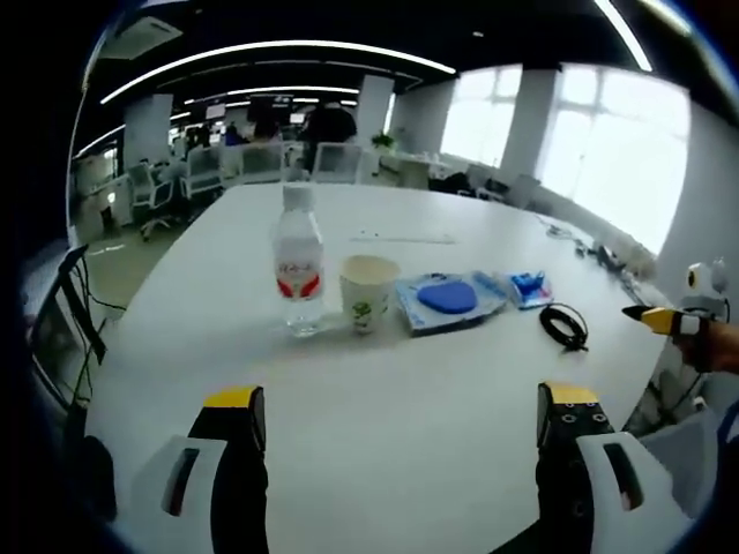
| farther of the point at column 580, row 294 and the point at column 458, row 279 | point at column 580, row 294 |
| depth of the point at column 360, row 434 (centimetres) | 20 |
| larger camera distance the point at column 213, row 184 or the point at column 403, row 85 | point at column 403, row 85 |
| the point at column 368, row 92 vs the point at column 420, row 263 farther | point at column 368, row 92 |
